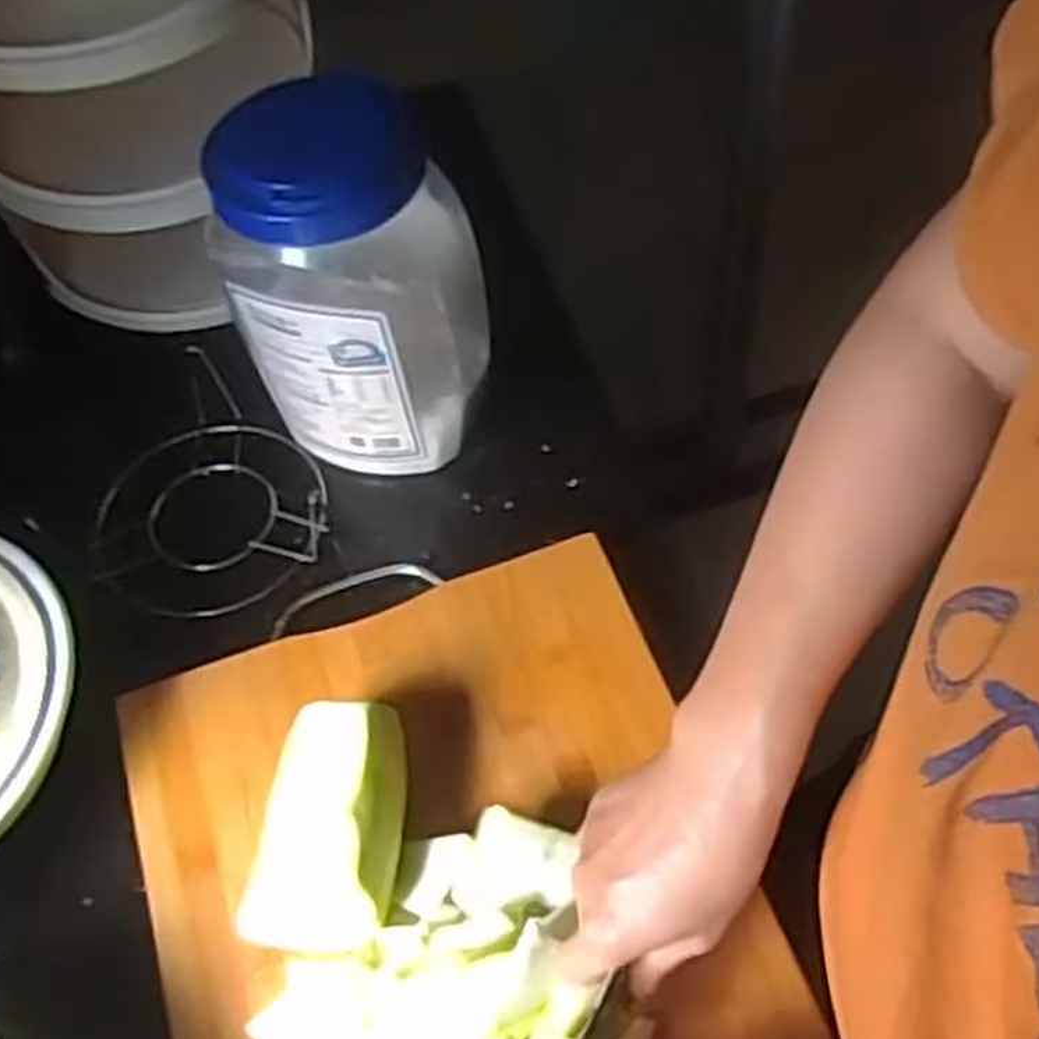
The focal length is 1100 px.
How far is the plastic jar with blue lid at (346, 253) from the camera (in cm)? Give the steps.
Opposite edges: (294, 80), (426, 476)
Real size: about 24.7 cm
Apparent size = sqrt((426 - 294)^2 + (476 - 80)^2) = 417 px
Depth = focal length * real size / apparent size = 1100 * 24.7 / 417 = 65.2 cm
